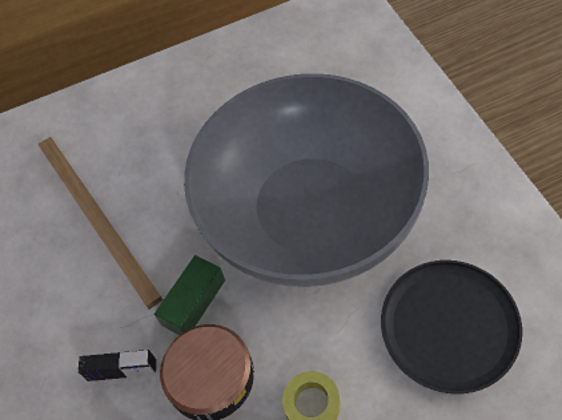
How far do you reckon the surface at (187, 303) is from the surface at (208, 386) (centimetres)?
9

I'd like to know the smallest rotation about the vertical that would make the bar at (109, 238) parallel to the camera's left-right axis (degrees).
54

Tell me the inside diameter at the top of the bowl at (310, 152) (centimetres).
24

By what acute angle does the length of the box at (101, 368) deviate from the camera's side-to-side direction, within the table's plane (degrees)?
3

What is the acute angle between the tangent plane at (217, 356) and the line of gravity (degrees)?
90

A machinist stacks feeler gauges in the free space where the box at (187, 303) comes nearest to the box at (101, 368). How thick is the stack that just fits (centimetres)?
3

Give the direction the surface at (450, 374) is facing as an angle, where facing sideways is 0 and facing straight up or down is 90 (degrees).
90

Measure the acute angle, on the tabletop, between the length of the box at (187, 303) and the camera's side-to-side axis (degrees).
60

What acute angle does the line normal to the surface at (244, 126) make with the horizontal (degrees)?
35

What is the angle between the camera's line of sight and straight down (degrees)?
30

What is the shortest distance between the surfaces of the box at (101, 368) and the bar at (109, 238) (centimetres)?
5

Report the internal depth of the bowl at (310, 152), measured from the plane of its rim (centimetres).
7

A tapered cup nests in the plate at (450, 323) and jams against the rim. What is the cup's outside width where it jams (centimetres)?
13

